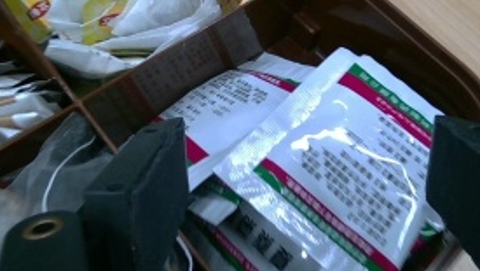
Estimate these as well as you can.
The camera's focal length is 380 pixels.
Question: I'm curious how wide the thin white packet at x=329, y=166 is. Report lengths in millimeters.
Answer: approximately 64 mm

Question: I'd like the distance from the camera to the thin white packet at x=329, y=166. Report lengths in millimeters.
Answer: approximately 136 mm

